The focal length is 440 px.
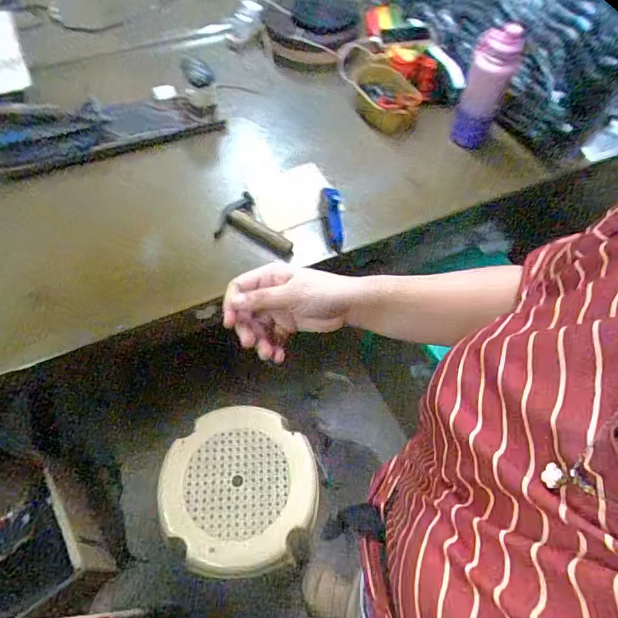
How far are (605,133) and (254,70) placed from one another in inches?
34.78

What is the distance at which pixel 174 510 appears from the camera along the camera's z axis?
0.84 meters

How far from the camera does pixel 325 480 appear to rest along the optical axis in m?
1.27

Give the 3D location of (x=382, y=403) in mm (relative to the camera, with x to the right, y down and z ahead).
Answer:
(228, 293, 1368)

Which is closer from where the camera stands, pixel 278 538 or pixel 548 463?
pixel 548 463

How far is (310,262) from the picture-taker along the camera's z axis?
87.6cm

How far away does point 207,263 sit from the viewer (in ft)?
2.89

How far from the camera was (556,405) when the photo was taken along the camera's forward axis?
0.792 ft

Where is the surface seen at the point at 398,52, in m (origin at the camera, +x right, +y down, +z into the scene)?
(0.228, -0.652, 1.126)

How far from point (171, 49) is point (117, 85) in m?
0.23

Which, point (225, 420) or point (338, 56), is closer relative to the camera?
point (225, 420)

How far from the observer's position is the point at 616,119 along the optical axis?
40.14 inches

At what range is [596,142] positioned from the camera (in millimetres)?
1050

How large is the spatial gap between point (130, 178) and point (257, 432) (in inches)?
24.10

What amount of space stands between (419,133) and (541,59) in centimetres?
34.8

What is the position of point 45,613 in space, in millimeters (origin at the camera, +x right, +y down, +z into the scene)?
(-599, 692, 1004)

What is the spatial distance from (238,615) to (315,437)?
1.577 ft

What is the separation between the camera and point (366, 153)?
1.23 metres

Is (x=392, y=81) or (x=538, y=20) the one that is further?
(x=392, y=81)

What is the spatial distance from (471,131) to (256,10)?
2.139 feet

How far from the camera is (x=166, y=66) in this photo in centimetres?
133.4

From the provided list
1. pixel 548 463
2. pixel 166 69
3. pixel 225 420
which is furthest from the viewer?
pixel 166 69

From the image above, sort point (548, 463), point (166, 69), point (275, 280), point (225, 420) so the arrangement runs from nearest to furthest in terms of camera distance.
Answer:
point (548, 463), point (275, 280), point (225, 420), point (166, 69)
